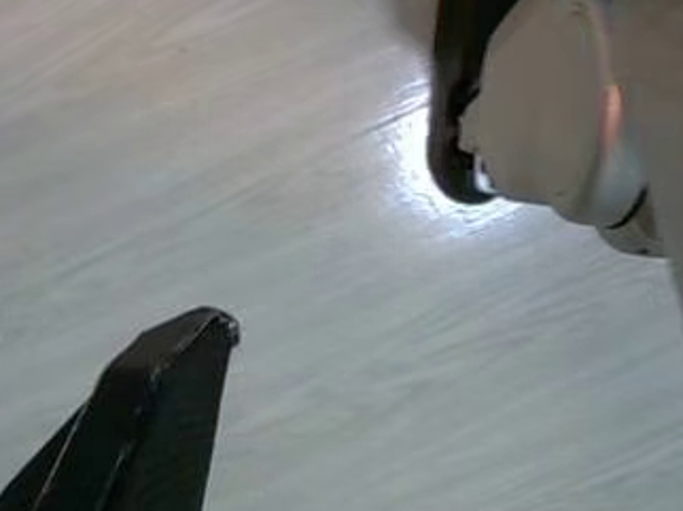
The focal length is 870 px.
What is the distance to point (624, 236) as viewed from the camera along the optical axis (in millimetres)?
262

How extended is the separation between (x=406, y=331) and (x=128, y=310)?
0.20 metres

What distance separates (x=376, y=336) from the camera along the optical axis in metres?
0.64

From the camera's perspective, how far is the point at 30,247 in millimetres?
618

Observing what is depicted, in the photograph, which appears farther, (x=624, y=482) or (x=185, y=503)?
(x=624, y=482)

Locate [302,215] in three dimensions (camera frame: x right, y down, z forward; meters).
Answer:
(-0.027, -0.029, 0.614)

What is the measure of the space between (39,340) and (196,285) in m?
0.12

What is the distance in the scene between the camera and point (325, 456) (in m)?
0.66

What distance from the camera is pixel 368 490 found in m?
0.67

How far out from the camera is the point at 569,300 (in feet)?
2.06

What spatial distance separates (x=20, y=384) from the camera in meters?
0.65

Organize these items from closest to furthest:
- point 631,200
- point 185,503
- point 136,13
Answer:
point 185,503 → point 631,200 → point 136,13

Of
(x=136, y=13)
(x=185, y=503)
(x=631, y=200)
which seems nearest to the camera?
(x=185, y=503)

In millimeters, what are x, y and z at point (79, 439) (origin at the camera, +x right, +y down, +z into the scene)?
(-23, 17, 82)

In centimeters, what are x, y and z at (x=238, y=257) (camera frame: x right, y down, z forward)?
(-7.1, 0.0, 62.2)

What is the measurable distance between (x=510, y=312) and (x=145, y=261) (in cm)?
26.1

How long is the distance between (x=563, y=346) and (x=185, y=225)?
28.7cm

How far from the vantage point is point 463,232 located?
61.2 centimetres

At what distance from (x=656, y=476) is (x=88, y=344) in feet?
1.46

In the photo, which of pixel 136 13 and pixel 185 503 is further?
pixel 136 13

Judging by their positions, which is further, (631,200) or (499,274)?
(499,274)

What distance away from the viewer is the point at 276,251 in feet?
2.04

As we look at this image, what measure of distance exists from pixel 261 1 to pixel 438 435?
1.115ft
